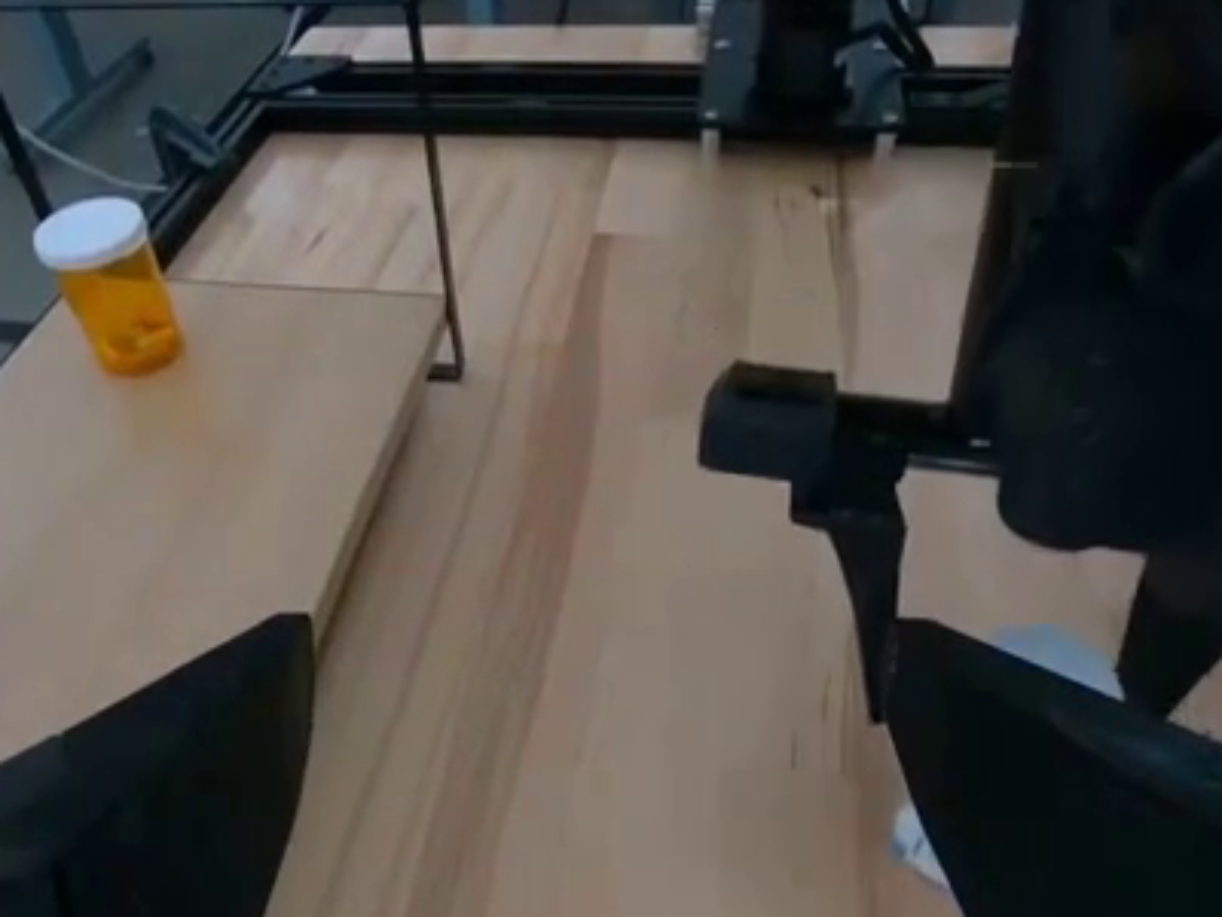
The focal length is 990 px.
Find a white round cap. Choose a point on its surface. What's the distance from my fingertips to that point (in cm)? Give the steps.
Where the fingertips would meet: pixel (620, 671), depth ≈ 11.0 cm
White round cap: pixel (90, 230), depth ≈ 40.2 cm
Ahead = object depth - fingertip depth = 40.2 - 11.0 = 29.2 cm
Right of the fingertips ≈ -18.9 cm
Down from the fingertips ≈ -12.8 cm
Distance = sqrt(ahead^2 + right^2 + down^2) = sqrt(29.2^2 + (-18.9)^2 + (-12.8)^2) = 37.1 cm
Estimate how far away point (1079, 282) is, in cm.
21.9
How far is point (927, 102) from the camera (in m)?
0.617
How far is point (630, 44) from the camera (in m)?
0.755
